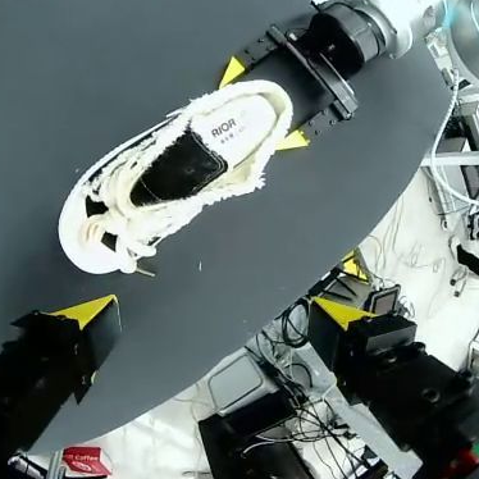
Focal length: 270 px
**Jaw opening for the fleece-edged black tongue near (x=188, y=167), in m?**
0.036m

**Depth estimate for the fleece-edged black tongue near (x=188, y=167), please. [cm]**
18.8cm

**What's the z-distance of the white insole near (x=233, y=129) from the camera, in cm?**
26.0cm

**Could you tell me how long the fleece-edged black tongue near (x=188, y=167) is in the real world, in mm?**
57mm

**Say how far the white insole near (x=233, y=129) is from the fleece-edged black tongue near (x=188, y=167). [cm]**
9.4cm

